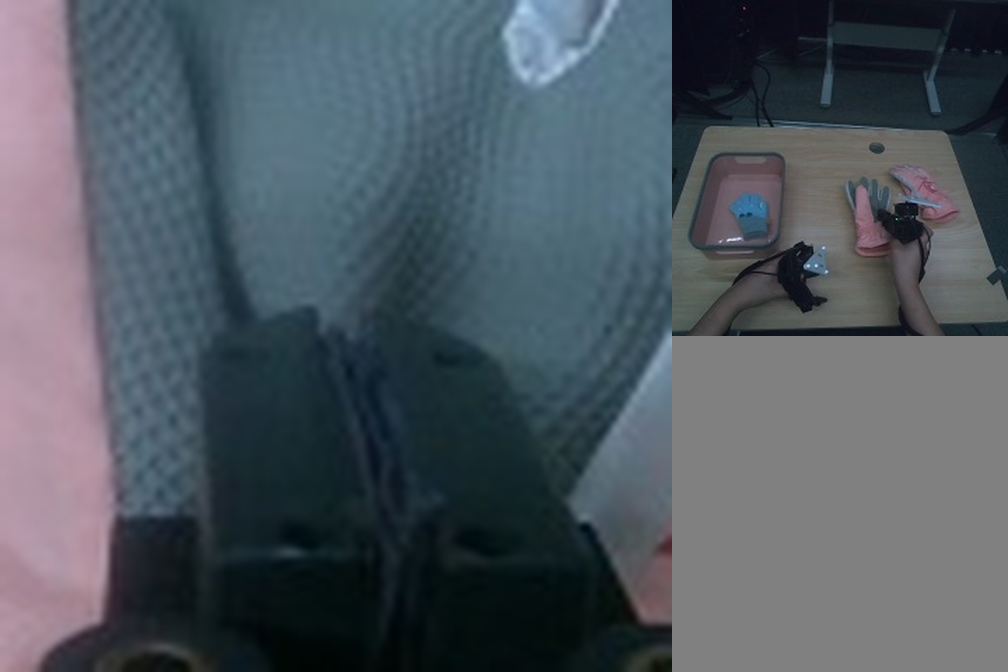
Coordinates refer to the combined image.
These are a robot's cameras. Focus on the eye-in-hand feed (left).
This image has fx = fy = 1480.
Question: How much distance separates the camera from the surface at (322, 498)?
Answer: 0.082 metres

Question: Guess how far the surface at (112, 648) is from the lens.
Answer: 0.073 metres

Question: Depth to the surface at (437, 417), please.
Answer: 0.089 metres

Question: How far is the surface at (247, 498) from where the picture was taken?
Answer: 0.082 metres

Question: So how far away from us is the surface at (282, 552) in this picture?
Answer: 0.078 metres

